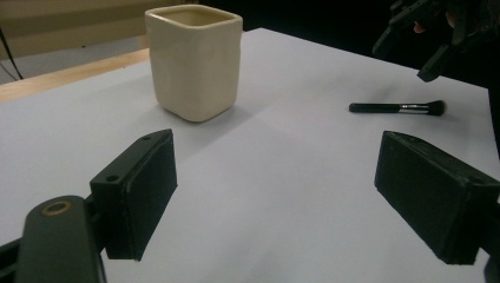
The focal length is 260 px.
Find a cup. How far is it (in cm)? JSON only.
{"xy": [195, 32], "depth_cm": 23.2}
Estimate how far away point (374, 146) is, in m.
0.30
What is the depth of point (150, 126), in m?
0.29
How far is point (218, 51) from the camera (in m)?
0.26
